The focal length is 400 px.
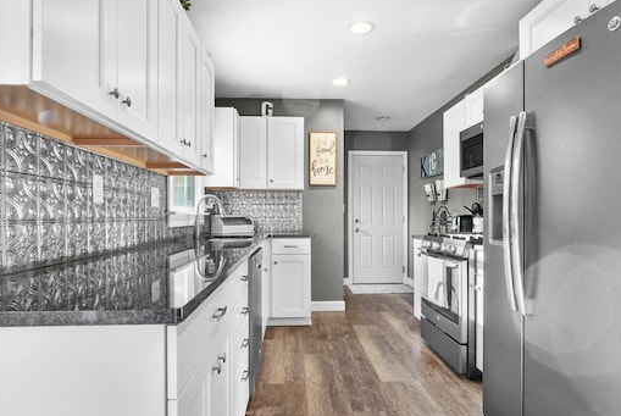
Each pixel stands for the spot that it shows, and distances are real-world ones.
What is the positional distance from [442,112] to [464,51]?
5.64 ft

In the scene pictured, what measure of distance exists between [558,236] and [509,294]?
0.32 m

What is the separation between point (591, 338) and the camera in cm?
129

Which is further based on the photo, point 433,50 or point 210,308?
point 433,50

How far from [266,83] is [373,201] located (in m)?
2.86

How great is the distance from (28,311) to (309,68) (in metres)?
3.24

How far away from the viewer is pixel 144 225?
239 centimetres

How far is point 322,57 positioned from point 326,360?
243 centimetres

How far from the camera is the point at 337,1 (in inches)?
97.5

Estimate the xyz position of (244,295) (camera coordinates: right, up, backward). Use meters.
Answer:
(-0.33, -0.44, -1.99)

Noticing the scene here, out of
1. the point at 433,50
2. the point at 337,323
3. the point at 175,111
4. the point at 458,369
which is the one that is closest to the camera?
the point at 175,111

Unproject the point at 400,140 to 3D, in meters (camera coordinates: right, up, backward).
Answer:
(1.43, 1.06, -6.32)

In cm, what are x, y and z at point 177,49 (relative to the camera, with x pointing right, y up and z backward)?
(-62, 74, -187)

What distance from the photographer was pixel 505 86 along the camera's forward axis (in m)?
1.84

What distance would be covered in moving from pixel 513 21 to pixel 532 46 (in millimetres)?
606

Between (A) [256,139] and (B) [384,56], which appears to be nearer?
(B) [384,56]

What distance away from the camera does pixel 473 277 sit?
2622 millimetres

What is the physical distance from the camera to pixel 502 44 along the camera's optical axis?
309 centimetres

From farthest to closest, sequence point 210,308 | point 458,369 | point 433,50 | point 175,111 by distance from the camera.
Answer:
point 433,50
point 458,369
point 175,111
point 210,308

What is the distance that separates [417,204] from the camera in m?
5.83

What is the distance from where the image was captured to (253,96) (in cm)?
447

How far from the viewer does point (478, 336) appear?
2.58 metres
